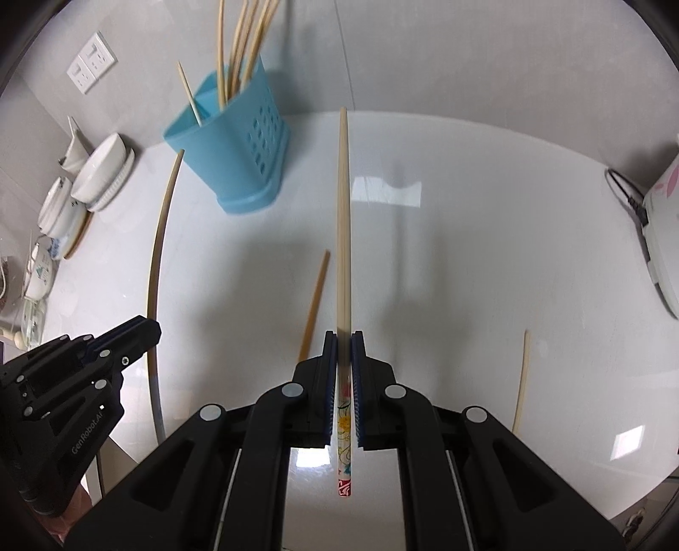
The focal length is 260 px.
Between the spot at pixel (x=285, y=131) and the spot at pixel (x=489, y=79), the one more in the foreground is the spot at pixel (x=489, y=79).
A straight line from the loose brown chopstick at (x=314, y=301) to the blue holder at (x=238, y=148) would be 15.9 centimetres long.
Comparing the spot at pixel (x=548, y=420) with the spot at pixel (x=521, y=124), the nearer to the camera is the spot at pixel (x=548, y=420).
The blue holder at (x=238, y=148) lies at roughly 20.4 centimetres from the camera.
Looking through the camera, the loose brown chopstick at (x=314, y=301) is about 23.4 centimetres away.
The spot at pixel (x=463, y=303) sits 21.3 centimetres from the camera.
